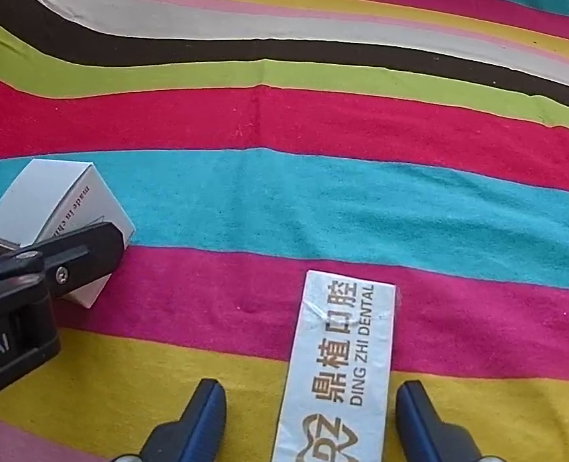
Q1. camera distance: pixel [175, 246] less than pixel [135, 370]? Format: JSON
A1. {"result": false}

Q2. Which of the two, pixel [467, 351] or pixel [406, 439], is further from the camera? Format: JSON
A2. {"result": "pixel [467, 351]"}

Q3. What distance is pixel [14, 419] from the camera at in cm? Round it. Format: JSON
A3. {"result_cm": 12}

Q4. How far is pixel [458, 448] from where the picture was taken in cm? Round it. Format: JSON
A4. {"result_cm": 8}

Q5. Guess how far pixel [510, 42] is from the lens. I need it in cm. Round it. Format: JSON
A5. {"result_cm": 32}

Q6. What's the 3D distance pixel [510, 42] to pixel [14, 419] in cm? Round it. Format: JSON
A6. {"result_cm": 45}

